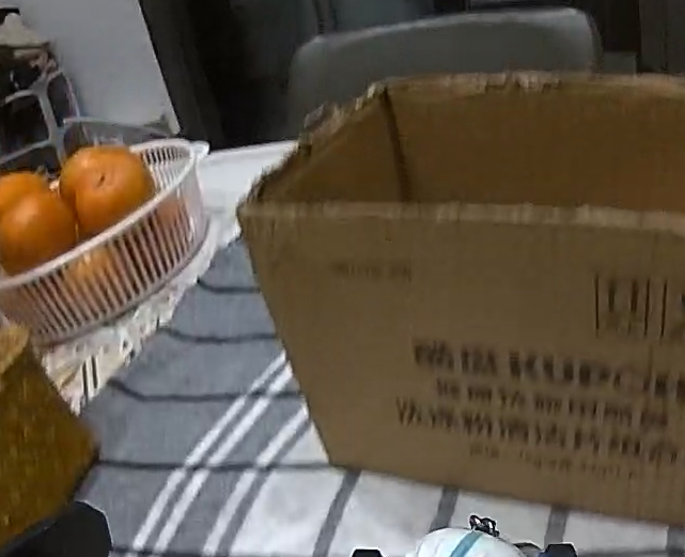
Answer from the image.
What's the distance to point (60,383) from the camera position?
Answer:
480 millimeters.
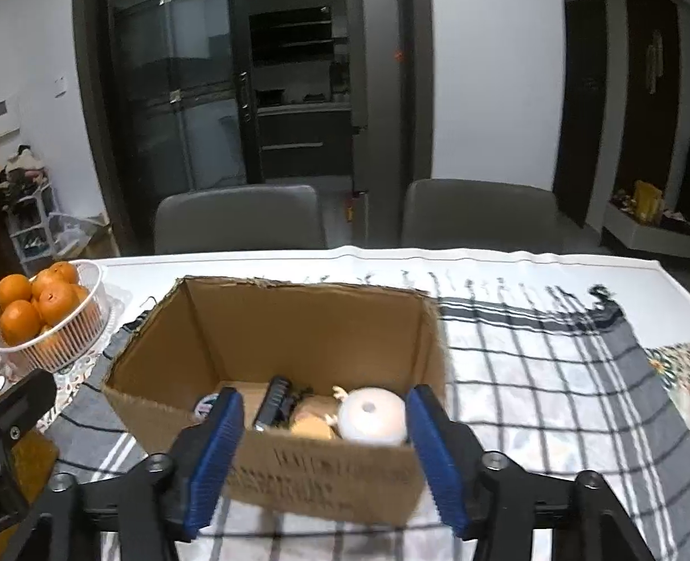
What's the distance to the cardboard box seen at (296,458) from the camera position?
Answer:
186 millimeters.
